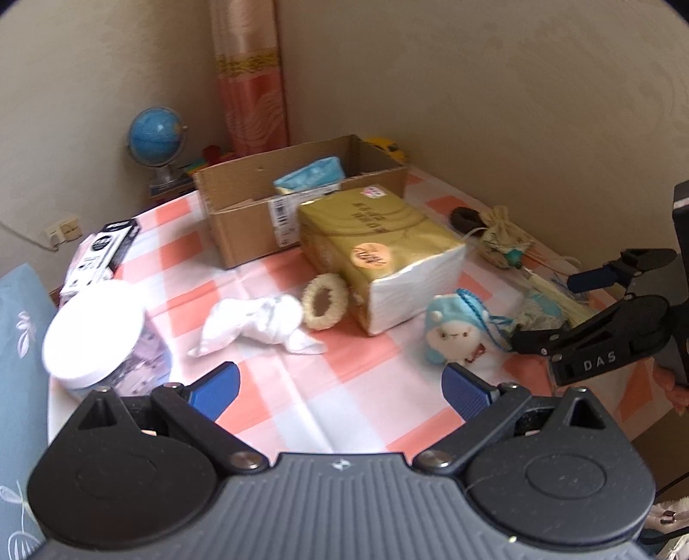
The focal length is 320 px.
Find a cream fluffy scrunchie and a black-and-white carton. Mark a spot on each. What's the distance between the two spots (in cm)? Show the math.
Cream fluffy scrunchie: at (323, 301), depth ≈ 27.1 cm
Black-and-white carton: at (103, 254), depth ≈ 33.7 cm
Gap in the image plane ≈ 30.3 cm
Depth gap = 33.7 - 27.1 = 6.6 cm
Straight-line distance = sqrt(gap in the image plane^2 + depth gap^2) = sqrt(30.3^2 + 6.6^2) = 31.0 cm
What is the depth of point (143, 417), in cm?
8.0
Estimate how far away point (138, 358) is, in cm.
19.8
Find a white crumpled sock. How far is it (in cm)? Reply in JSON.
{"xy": [258, 325], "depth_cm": 23.8}
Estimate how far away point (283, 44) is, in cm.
69.7
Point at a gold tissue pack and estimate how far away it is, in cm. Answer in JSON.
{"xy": [379, 254], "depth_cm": 23.6}
